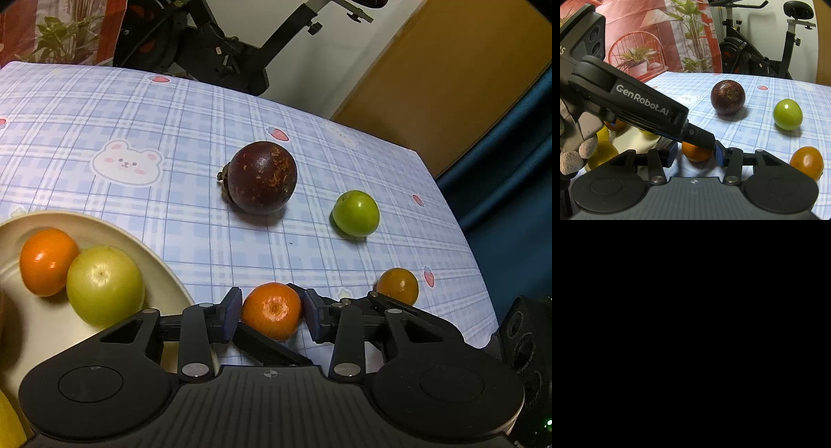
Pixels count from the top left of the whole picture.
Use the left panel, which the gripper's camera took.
What's the grasp width for the dark purple fruit seen at column 262, row 178 in m?
0.054

what's the real distance the small orange tangerine seen at column 273, row 309 to the green fruit seen at column 356, row 212
I need it in m.
0.137

When you look at this picture and think about how far things are from the camera, which would you say is nearer, the yellow-green fruit seen at column 106, row 286 or the green fruit seen at column 356, row 212?
yellow-green fruit

The small orange tangerine seen at column 273, row 309: how wide in m?
0.034

Tell me the distance between the cream plate seen at column 163, row 272 and the dark purple fruit seen at column 262, row 178. I need it in m.
0.094

